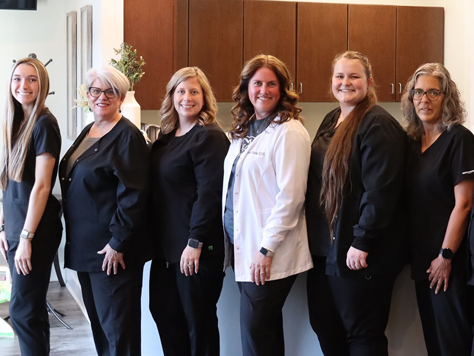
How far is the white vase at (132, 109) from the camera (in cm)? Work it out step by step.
Endpoints: (134, 91), (136, 126)
Physical span ≈ 21.2 cm
Apparent span = sqrt((136 - 134)^2 + (126 - 91)^2) = 35 px
Focal length ≈ 690 px
Depth = focal length * physical span / apparent span = 690 * 21.2 / 35 = 417.9 cm
